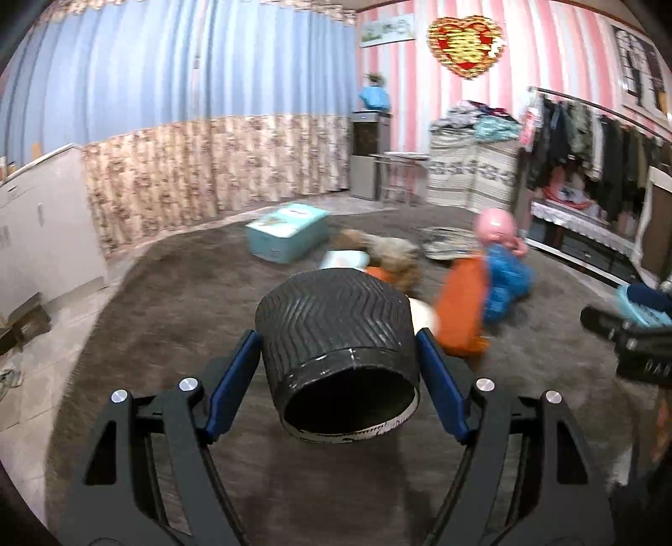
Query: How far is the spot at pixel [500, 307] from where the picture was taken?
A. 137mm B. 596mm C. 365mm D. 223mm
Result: D. 223mm
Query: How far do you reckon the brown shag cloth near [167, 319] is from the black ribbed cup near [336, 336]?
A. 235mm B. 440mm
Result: A. 235mm
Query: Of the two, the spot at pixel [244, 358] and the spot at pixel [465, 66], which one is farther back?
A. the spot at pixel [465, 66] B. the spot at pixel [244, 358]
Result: A. the spot at pixel [465, 66]
